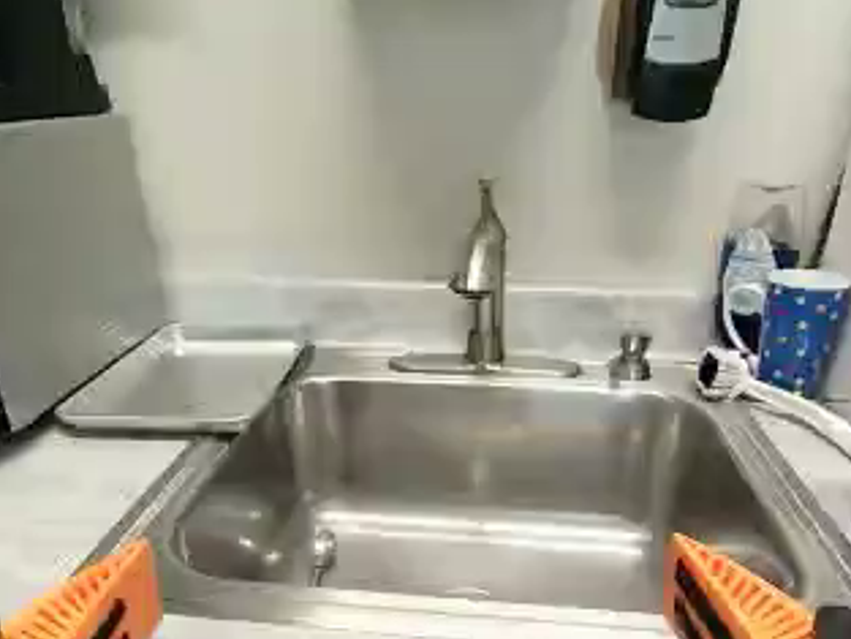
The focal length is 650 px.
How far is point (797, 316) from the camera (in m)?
0.730
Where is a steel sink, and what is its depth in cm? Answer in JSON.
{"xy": [490, 477], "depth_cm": 87.8}
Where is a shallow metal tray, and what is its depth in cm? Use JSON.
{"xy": [180, 382], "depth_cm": 83.5}
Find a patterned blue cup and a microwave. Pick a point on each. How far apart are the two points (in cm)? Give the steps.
Patterned blue cup: pixel (806, 327), depth ≈ 73.2 cm
Microwave: pixel (31, 259), depth ≈ 67.6 cm
Offset across the image ≈ 84.8 cm
Depth offset = 73.2 - 67.6 = 5.6 cm
Total distance = √(offset across the image² + depth offset²) = √(84.8² + 5.6²) = 85.0 cm
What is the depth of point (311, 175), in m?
0.904
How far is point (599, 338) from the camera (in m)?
0.928
